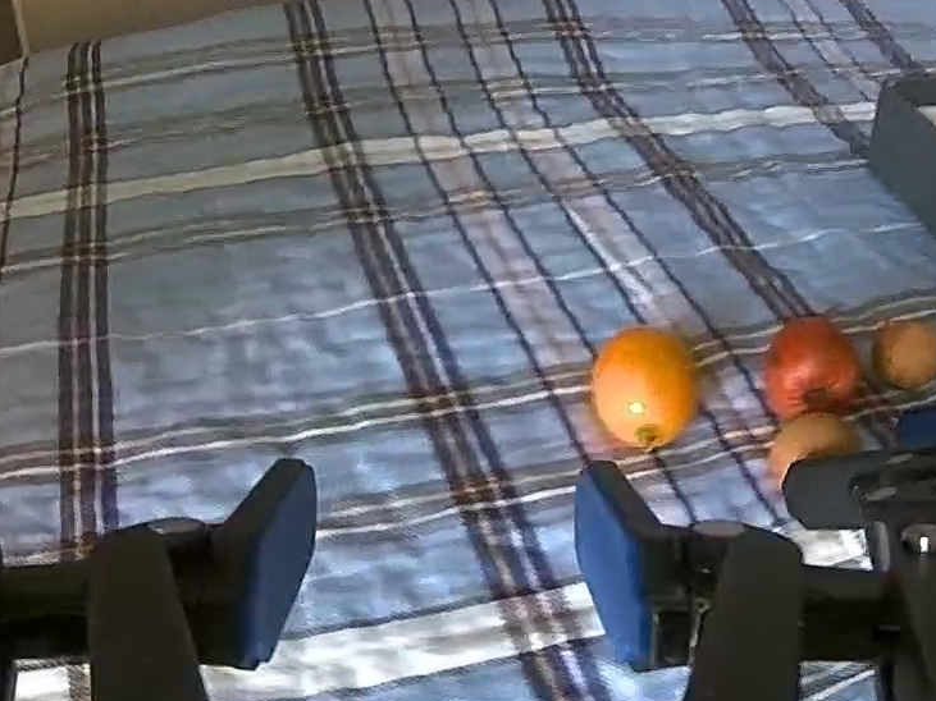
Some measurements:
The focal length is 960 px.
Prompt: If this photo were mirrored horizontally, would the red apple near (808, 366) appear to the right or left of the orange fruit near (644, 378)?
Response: left

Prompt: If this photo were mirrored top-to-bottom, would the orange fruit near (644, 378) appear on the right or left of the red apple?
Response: left

